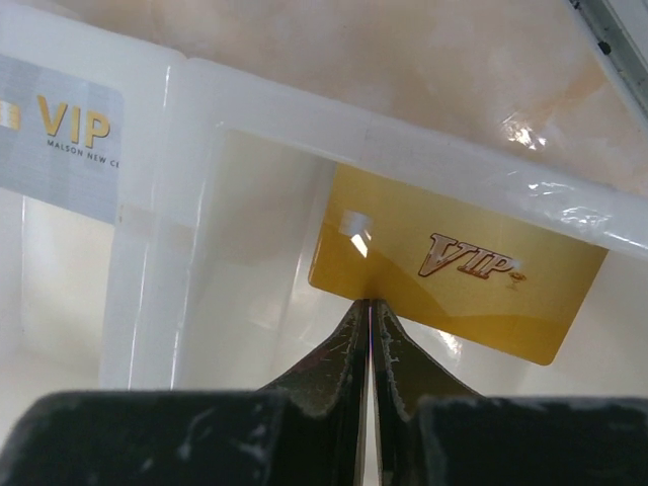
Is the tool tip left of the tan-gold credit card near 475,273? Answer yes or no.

Yes

